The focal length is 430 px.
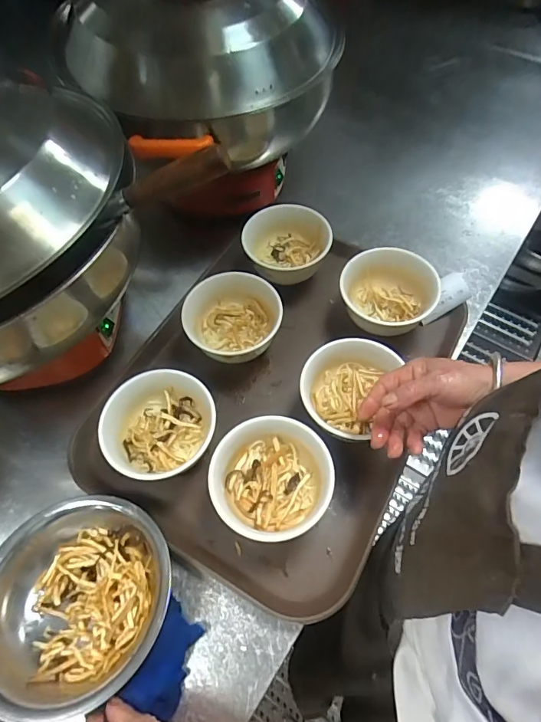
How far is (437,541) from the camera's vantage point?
27.4cm

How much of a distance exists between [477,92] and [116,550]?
3.604ft

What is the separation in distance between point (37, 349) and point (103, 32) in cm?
42.9

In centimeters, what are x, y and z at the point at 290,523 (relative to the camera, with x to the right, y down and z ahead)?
(2.1, 17.7, 46.4)

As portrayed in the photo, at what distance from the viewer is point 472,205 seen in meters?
0.779

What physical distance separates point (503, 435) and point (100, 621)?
16.68 inches

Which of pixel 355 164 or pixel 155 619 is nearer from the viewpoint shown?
pixel 155 619

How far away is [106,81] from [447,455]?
574mm

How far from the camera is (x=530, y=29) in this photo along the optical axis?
3.320 ft

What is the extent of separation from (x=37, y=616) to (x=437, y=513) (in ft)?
1.420

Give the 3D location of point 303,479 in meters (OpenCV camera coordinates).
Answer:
(0.037, 0.134, 0.483)

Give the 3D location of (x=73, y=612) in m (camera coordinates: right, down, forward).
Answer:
(-0.205, 0.261, 0.445)

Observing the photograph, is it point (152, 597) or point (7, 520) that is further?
point (7, 520)

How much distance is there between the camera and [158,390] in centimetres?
52.8

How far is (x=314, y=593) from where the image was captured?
17.71 inches

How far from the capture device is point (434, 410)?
42.0 centimetres

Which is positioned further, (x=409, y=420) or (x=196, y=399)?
(x=196, y=399)

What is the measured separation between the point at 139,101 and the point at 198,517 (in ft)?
1.735

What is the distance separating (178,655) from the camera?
43.0 centimetres

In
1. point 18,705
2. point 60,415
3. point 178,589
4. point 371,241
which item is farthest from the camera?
point 371,241

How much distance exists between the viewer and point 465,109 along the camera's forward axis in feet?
3.026

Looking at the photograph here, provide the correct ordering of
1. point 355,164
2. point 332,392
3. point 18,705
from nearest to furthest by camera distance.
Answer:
point 18,705 < point 332,392 < point 355,164

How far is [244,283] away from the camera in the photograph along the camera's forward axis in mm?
586
